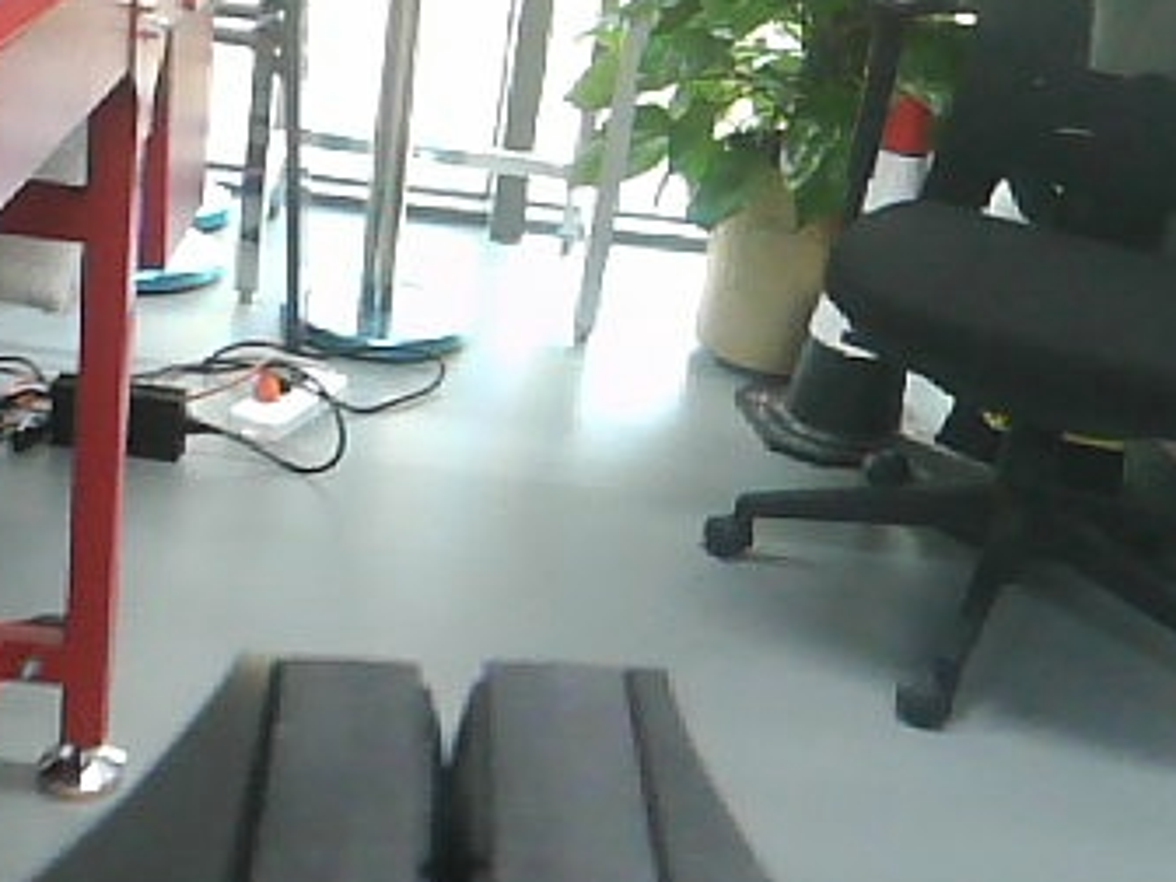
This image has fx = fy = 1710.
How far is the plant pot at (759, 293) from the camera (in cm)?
275.3
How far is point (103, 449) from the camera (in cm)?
144.3
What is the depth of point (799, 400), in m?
2.545
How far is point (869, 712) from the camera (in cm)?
183.6
